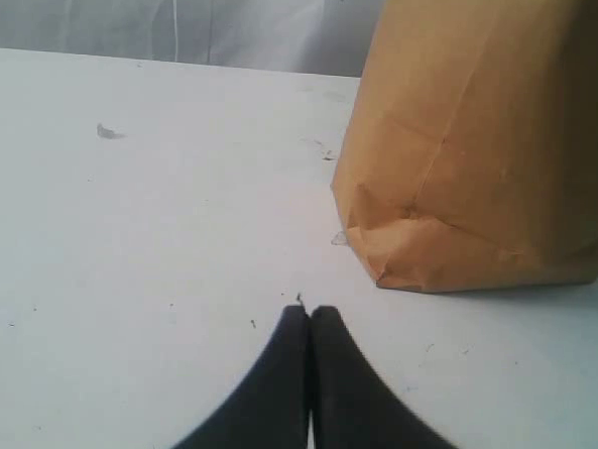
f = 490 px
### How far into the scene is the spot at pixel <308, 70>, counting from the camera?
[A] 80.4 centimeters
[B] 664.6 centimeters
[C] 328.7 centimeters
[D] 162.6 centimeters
A

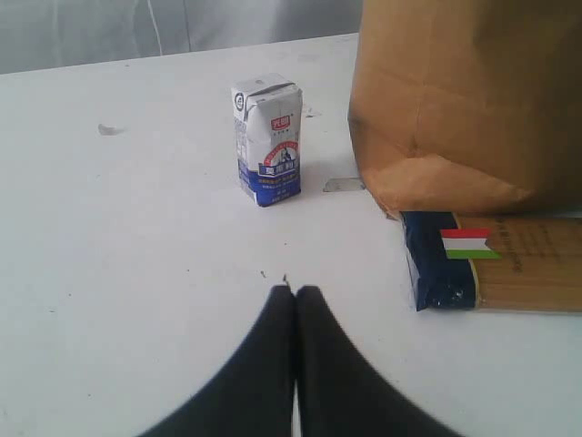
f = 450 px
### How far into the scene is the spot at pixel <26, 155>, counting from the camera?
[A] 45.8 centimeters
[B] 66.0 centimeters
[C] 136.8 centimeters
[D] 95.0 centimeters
A

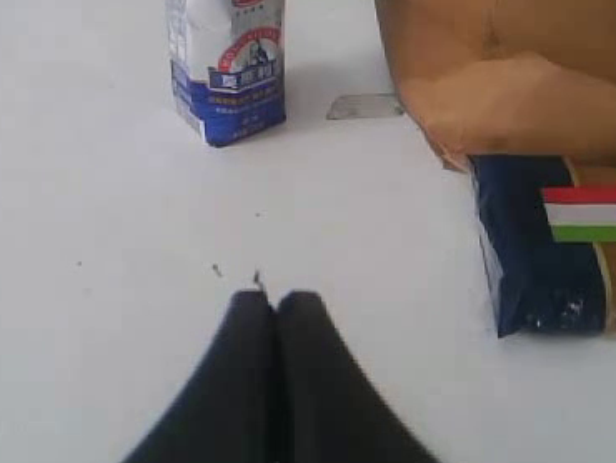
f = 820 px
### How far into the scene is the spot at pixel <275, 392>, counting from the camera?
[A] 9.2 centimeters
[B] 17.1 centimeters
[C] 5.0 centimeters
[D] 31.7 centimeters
A

